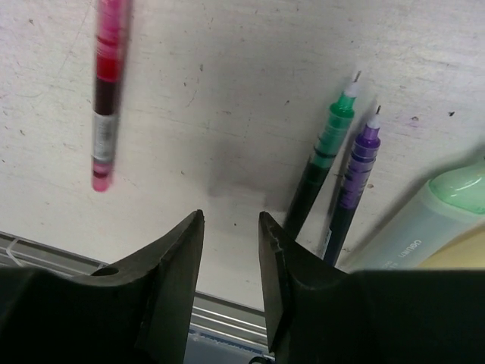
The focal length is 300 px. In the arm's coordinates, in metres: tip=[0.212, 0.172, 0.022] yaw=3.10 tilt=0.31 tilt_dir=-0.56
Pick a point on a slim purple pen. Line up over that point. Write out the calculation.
Slim purple pen: pixel (366, 144)
Going straight down, the gripper lands at: (237, 202)
Offset right in the image ≈ 0.051 m
Offset up in the image ≈ 0.053 m
Image right, in the arm's axes = (cos(yaw), sin(yaw)) = (cos(3.10), sin(3.10)) = (-0.999, 0.042)
Image up, in the arm's axes = (-sin(yaw), cos(yaw)) = (-0.042, -0.999)
Move = offset right · image right + offset up · image up = 0.051 · (-0.999, 0.042) + 0.053 · (-0.042, -0.999) = (-0.053, -0.051) m
Target = tip + move = (0.212, 0.172) + (-0.053, -0.051) = (0.159, 0.121) m
Distance to move = √((-0.053)² + (-0.051)²) = 0.074 m
Lined up before moving (within 0.02 m)? 0.074 ≥ 0.02, so no
